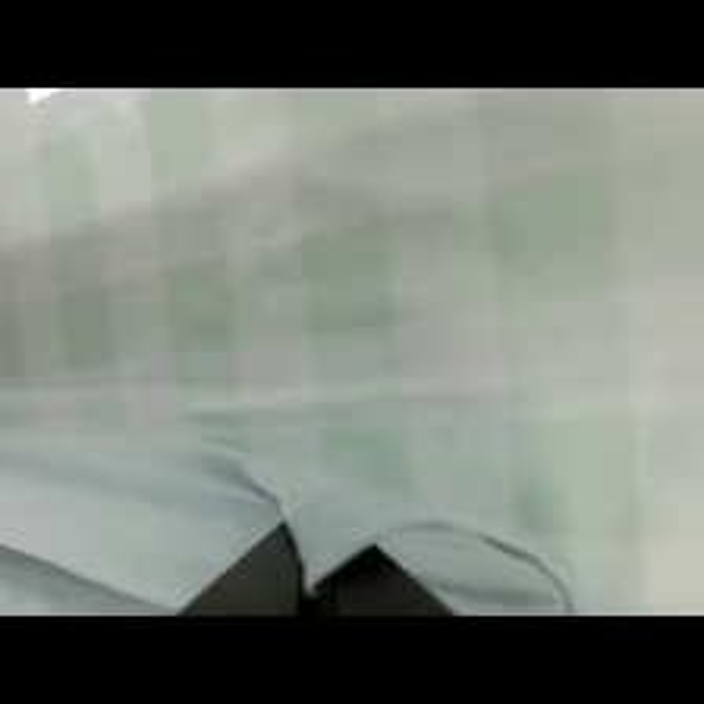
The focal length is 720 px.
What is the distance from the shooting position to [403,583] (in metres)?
0.14

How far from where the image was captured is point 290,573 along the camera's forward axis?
0.15m

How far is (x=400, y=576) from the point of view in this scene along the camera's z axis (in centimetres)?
14.9

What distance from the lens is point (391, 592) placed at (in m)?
0.14

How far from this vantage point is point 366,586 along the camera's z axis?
143 mm
